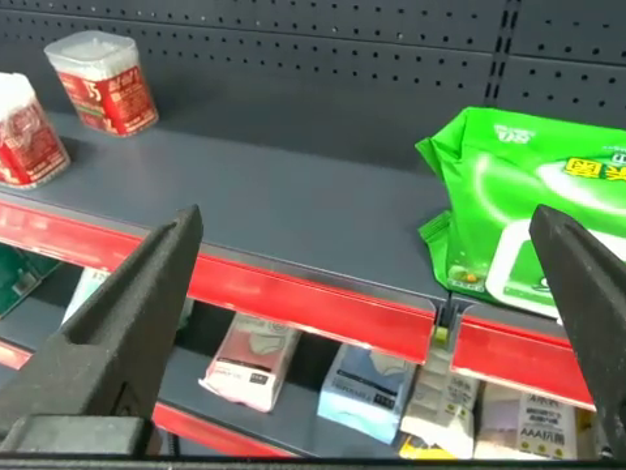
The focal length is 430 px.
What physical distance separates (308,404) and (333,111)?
0.439 meters

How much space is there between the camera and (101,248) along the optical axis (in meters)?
0.366

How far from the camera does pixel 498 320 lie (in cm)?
26.2

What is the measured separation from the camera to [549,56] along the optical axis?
41.5 cm

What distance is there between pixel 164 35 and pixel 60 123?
18.2 cm

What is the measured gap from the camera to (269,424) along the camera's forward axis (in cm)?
64.4

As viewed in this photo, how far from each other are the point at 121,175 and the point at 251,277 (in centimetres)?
18.5

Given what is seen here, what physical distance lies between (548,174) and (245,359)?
1.916 feet

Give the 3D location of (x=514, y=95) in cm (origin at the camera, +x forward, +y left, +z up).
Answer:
(45.1, -21.6, 14.9)

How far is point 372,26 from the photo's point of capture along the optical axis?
0.464m

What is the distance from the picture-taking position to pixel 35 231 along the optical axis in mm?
392

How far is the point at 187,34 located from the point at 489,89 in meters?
0.385

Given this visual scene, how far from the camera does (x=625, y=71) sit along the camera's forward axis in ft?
1.311

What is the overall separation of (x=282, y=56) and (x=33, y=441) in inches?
20.79

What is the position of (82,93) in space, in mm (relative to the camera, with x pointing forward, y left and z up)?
(444, 232, 143)

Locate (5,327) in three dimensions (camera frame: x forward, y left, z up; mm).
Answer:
(800, 554, -166)

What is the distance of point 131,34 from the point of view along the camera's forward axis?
0.597 meters

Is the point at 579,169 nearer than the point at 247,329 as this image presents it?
Yes

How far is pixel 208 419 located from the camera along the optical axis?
659 millimetres

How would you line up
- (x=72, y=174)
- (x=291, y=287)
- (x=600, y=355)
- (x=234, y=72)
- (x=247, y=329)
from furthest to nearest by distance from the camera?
1. (x=247, y=329)
2. (x=234, y=72)
3. (x=72, y=174)
4. (x=291, y=287)
5. (x=600, y=355)

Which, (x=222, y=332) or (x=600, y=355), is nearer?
(x=600, y=355)

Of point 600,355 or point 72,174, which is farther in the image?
point 72,174

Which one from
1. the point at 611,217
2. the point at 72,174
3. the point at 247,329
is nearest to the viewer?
the point at 611,217
